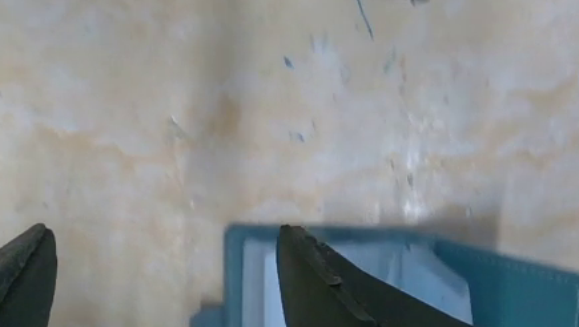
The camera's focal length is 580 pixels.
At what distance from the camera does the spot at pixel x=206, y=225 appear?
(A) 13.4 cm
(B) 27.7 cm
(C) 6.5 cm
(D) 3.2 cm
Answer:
B
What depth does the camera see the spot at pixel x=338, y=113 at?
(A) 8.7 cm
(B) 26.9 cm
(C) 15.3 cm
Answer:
B
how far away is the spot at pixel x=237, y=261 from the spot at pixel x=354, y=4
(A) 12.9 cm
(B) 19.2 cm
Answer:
A
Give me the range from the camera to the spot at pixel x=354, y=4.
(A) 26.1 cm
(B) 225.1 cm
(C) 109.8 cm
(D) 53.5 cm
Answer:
A
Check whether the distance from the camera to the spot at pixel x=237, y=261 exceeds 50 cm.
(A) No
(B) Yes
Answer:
A
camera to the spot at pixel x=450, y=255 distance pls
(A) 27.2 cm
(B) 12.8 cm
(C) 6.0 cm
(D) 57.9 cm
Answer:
A
